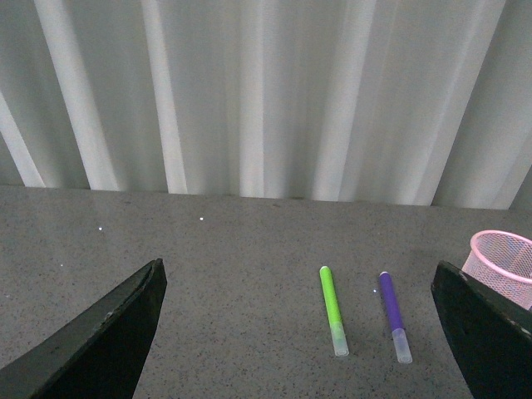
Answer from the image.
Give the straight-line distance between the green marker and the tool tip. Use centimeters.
Approximately 34.2 centimeters.
